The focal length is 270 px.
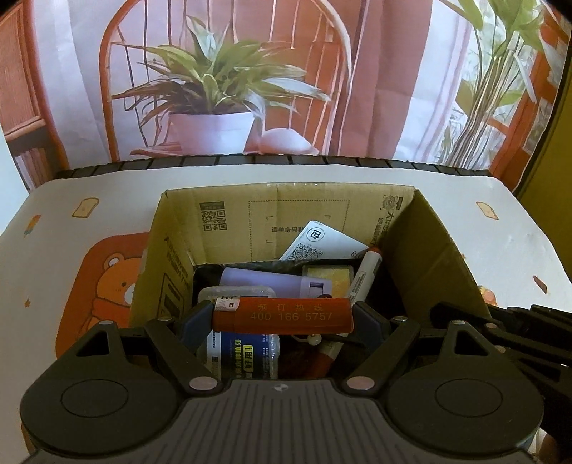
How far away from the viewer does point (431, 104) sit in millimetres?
359

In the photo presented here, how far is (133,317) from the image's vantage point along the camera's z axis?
0.109 meters

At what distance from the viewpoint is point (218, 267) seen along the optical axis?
0.227 m

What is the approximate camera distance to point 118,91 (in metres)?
0.320

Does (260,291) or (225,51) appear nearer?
(260,291)

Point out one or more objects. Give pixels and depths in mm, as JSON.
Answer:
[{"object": "open cardboard box", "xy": [229, 218], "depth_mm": 196}, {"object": "marker", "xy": [365, 275], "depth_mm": 209}]

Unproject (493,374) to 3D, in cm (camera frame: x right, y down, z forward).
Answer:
(5.9, 3.7, 5.0)

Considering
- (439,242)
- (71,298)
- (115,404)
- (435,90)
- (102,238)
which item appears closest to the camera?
(115,404)

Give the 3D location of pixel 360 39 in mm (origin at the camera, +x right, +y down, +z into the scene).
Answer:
(111, -286, 286)

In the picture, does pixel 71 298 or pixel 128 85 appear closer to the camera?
pixel 71 298

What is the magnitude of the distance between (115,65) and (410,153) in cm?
52.9

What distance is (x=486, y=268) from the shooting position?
273 millimetres

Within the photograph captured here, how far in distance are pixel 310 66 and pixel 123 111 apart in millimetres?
307

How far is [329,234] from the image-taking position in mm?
219

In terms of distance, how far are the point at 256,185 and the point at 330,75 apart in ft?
0.882

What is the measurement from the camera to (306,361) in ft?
0.560

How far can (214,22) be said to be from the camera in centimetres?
26.3

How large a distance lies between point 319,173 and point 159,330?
34.7 centimetres
